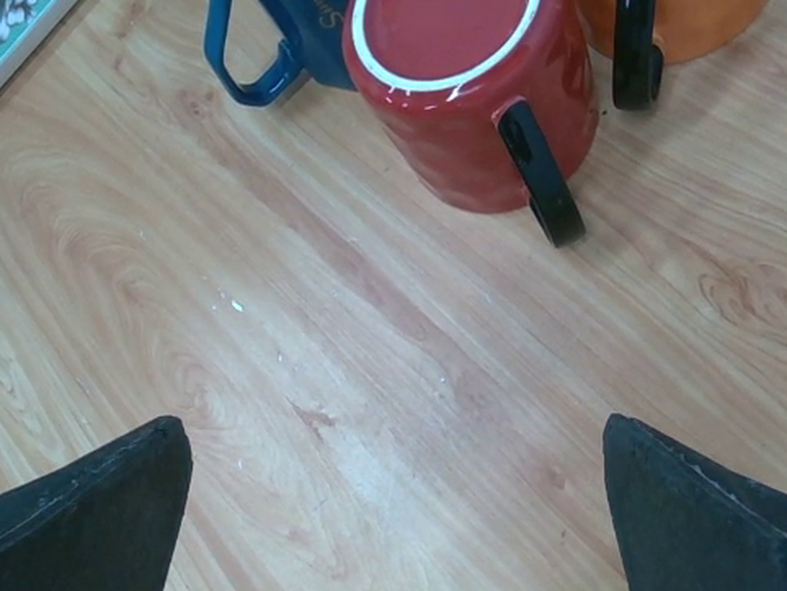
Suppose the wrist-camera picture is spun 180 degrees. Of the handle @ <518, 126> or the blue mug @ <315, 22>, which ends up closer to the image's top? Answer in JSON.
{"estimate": "the handle"}
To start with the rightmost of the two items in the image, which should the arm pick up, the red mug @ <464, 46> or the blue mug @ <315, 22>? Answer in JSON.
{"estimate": "the red mug"}
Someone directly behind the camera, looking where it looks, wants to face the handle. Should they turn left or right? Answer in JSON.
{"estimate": "right"}
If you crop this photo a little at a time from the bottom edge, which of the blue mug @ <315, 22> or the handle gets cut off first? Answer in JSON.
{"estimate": "the handle"}
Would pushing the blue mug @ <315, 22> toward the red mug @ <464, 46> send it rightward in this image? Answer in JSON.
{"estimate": "yes"}
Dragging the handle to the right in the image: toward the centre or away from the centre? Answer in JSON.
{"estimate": "away from the centre"}
